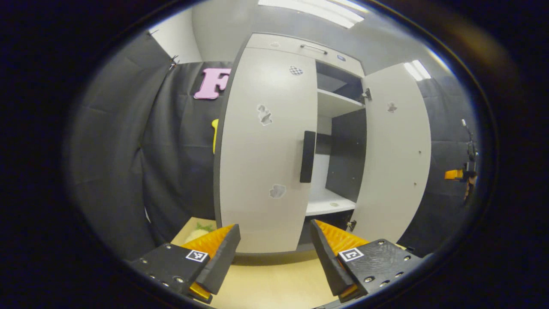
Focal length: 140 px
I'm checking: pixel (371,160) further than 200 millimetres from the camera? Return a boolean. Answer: true
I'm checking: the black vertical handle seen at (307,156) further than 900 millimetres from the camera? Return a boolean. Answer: false
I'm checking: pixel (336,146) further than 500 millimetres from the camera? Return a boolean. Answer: true
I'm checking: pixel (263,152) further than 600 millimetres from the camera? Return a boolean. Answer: false
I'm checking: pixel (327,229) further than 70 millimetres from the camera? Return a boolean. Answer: true
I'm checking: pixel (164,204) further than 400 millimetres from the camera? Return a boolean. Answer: true
